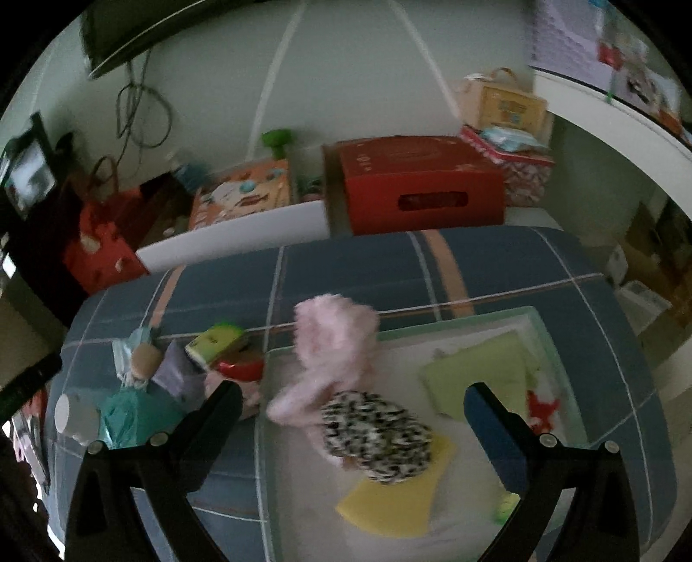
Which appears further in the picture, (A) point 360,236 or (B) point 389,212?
(B) point 389,212

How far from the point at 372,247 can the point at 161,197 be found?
0.544 m

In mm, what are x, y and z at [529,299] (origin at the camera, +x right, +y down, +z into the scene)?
(231, -7, 287)

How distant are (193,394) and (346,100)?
666 mm

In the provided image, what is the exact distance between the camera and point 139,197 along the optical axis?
1.359 feet

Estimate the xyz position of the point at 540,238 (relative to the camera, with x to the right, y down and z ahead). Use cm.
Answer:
(32.1, -11.2, 35.5)

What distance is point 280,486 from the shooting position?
19.4cm

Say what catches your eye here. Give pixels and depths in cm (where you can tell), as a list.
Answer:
- yellow cloth (394, 502): 15.7 cm
- green cloth (480, 376)
- clear bin (450, 329)

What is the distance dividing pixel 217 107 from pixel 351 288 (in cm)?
58.6

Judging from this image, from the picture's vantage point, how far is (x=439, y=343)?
10.30 inches

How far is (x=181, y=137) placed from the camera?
488 millimetres

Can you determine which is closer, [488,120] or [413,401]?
[413,401]

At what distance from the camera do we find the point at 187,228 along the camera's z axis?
0.467 meters

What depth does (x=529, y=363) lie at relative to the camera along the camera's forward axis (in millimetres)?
229

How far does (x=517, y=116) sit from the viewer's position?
0.433 metres

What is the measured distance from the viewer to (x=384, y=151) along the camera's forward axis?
50.5 cm

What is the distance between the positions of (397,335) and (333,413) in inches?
4.15

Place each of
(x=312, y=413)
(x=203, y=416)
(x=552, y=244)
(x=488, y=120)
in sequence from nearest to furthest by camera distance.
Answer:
(x=203, y=416)
(x=312, y=413)
(x=552, y=244)
(x=488, y=120)
